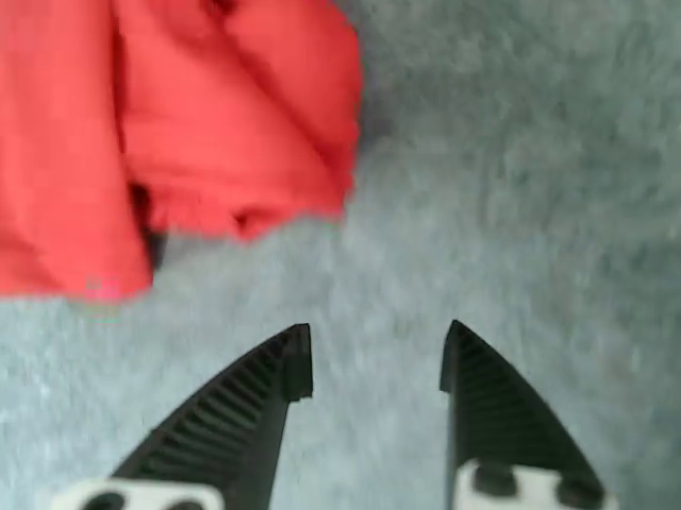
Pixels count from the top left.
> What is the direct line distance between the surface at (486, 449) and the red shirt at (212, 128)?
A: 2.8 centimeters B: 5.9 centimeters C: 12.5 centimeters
C
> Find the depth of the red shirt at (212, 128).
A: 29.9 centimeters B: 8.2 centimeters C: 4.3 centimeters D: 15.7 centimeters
D
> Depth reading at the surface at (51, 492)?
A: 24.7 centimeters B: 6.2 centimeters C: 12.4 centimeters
A
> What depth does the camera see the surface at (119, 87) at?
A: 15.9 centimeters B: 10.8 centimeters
A
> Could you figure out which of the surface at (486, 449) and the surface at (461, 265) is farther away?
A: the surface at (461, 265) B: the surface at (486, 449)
A
